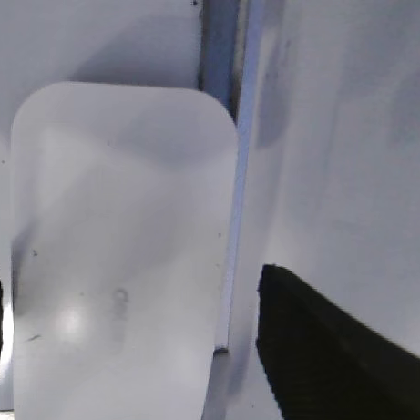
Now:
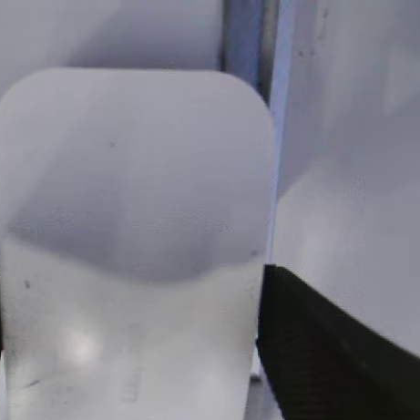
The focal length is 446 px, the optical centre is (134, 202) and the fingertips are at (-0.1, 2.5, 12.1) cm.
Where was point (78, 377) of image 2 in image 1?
[73, 333]
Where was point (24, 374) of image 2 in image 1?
[27, 330]
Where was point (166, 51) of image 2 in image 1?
[153, 70]
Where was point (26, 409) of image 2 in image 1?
[28, 360]
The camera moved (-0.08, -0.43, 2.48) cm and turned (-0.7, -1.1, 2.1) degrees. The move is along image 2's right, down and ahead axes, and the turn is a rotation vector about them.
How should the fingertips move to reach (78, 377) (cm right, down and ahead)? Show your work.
Same point in image 1: (73, 333)
Lens distortion: small
With the camera's turn undone = (73, 333) rotated by (0.7, 1.1, -2.1) degrees = (87, 329)
Disparity in y = 329 − 377 = -48 px
Pixels from centre = 329 − 202 = 127 px
Depth = (focal length × move down − pixels from centre × move ahead) / disparity = (446 × (-0.43) − 127 × 2.48) / (-48) = (-191.78 − 314.96) / (-48) = -506.74 / (-48) = 10.6 cm
Right of the camera = (x − centre x) × depth / focal length = (78 − 134) × 10.6 / 446 = -1.3 cm
Down from the camera = (y − centre y) × depth / focal length = (377 − 202) × 10.6 / 446 = 4.2 cm
Offset = (right, down, depth) − fingertips = (-1.3, 4.2, 10.6) − (-0.1, 2.5, 12.1) = (-1.2, 1.7, -1.5) cm
Is that point where the fingertips would close? yes
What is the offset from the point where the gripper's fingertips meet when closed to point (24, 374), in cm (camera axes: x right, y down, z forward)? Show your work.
Same point in image 1: (27, 330)
Lens distortion: small
With the camera's turn undone = (27, 330) rotated by (0.7, 1.1, -2.1) degrees = (41, 327)
Disparity in y = 327 − 374 = -47 px
Pixels from centre = 327 − 202 = 125 px
Depth = (focal length × move down − pixels from centre × move ahead) / disparity = (446 × (-0.43) − 125 × 2.48) / (-47) = (-191.78 − 310) / (-47) = -501.78 / (-47) = 10.7 cm
Right of the camera = (x − centre x) × depth / focal length = (24 − 134) × 10.7 / 446 = -2.6 cm
Down from the camera = (y − centre y) × depth / focal length = (374 − 202) × 10.7 / 446 = 4.1 cm
Offset = (right, down, depth) − fingertips = (-2.6, 4.1, 10.7) − (-0.1, 2.5, 12.1) = (-2.5, 1.6, -1.4) cm
Is that point where the fingertips would close? maybe
